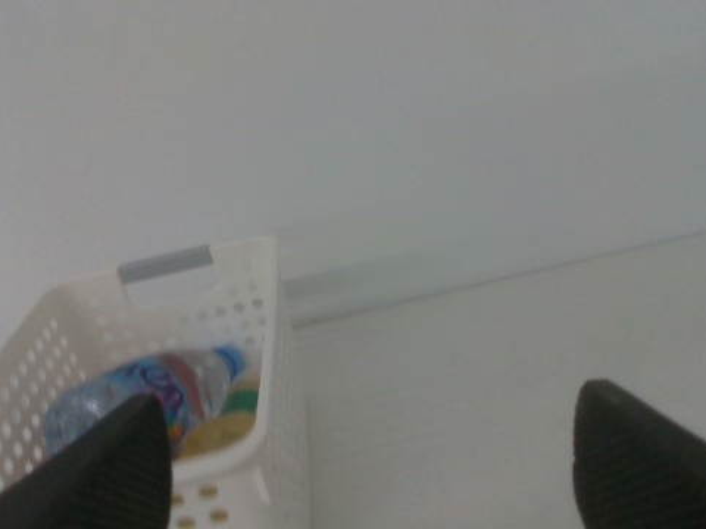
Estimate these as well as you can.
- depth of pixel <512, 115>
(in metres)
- 0.596 metres
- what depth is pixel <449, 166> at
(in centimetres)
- 61.2 centimetres
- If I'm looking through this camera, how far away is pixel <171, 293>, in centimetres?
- 52.8 centimetres
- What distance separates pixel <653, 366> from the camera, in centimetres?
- 49.5 centimetres
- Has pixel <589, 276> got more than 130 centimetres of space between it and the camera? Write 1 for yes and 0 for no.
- 0
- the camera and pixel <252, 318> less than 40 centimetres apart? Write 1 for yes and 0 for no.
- 0
